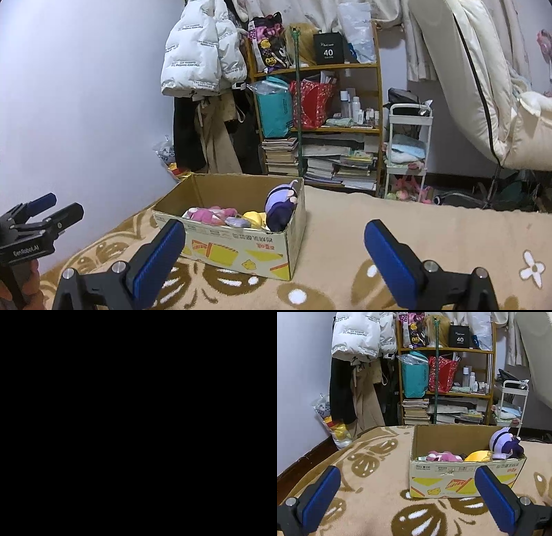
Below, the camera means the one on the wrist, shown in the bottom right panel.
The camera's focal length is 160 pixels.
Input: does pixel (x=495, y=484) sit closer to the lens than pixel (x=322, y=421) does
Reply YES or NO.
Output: YES
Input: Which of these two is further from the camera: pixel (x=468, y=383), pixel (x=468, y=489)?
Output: Pixel (x=468, y=383)
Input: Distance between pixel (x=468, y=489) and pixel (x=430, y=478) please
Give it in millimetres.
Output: ~93 mm
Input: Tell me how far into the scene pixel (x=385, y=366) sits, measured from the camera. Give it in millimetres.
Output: ~1215 mm
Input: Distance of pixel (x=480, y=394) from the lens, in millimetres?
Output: ~1072 mm
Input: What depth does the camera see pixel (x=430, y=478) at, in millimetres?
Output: ~282 mm
